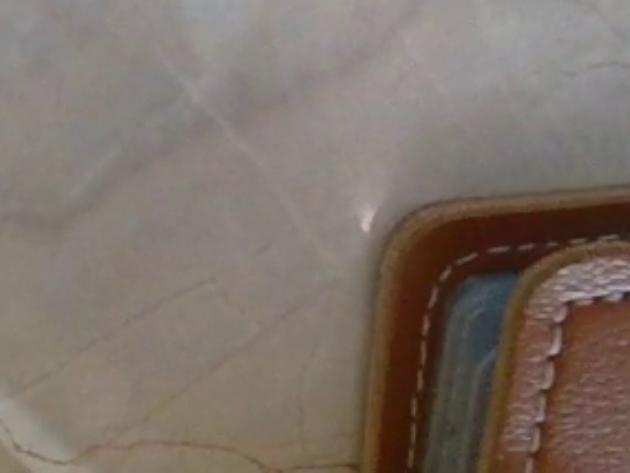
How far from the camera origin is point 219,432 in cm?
7.9

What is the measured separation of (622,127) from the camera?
76 millimetres

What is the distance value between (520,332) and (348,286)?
1.6cm

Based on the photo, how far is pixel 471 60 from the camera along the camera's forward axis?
6.9cm

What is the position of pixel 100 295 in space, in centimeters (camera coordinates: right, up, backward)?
(-1.7, -0.5, -6.9)

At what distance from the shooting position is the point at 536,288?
65mm

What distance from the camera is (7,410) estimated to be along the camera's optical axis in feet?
0.233

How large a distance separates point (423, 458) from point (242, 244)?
0.026m

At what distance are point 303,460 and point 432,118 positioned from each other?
0.035m

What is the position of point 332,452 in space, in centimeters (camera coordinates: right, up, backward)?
(0.2, -2.1, -8.4)

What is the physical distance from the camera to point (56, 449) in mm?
75

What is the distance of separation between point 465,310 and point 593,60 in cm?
2.2

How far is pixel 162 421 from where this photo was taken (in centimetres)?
7.7

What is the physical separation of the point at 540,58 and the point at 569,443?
0.099ft

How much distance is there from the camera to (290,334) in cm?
7.6

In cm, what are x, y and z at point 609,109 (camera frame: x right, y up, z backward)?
(2.4, 1.0, -7.5)

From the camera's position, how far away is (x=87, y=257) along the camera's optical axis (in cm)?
6.7
